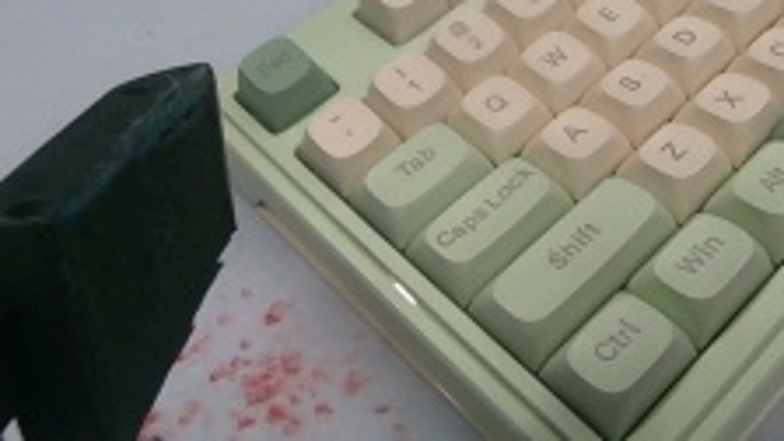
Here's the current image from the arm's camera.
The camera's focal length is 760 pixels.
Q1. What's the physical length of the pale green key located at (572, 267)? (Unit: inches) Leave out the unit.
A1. 1.6

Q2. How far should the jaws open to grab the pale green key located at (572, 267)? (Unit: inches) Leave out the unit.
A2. 0.7

